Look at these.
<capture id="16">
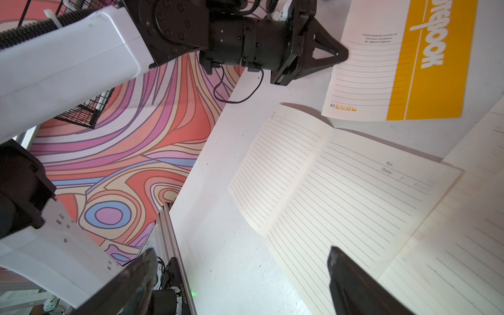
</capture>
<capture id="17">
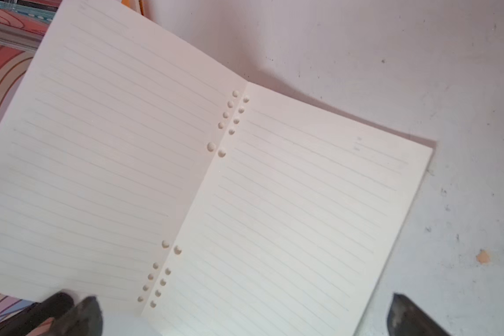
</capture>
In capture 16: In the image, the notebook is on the right.
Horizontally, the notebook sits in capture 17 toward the left.
